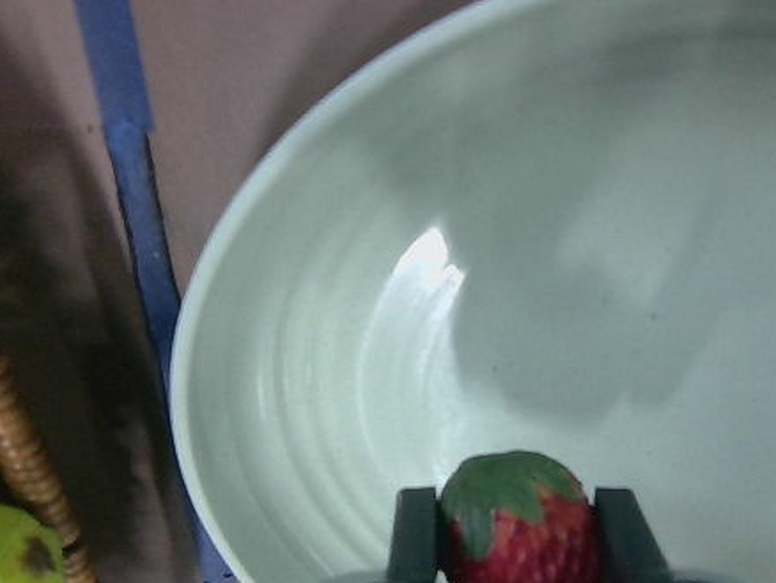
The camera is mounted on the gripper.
Prompt: If the camera rolled a full turn around its lens axis, which side of the image would the strawberry seen at (521, 557) be on, right or left?
Response: Right.

Prompt: Turning the image 90 degrees counterclockwise, in which half would the plate seen at (659, 224) land, bottom or top?
Response: Top.

